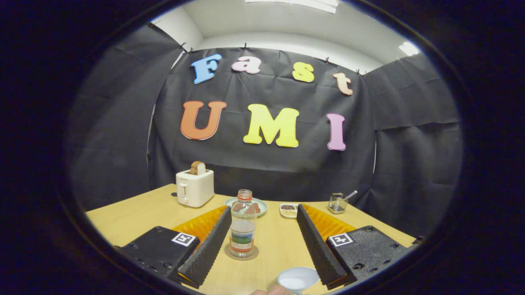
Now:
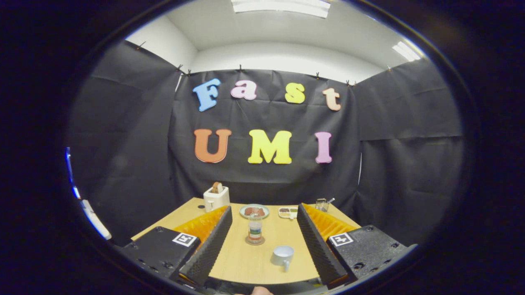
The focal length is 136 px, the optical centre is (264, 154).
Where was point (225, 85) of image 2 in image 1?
[227, 60]
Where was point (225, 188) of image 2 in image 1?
[210, 171]
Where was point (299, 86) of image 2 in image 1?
[308, 66]
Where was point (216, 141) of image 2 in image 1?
[206, 114]
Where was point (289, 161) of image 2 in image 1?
[295, 144]
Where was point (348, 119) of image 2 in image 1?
[361, 106]
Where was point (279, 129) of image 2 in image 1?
[284, 106]
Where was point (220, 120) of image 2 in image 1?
[215, 92]
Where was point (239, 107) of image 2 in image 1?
[239, 80]
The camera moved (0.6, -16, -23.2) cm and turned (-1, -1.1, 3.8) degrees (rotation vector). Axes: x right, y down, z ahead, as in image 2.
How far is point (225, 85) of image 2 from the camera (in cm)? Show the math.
Match in image 1: (227, 60)
Lens distortion: too large to triangulate
Depth ≈ 103.6 cm
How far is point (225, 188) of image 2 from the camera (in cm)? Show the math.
Match in image 1: (210, 171)
Lens distortion: too large to triangulate
Depth ≈ 89.2 cm
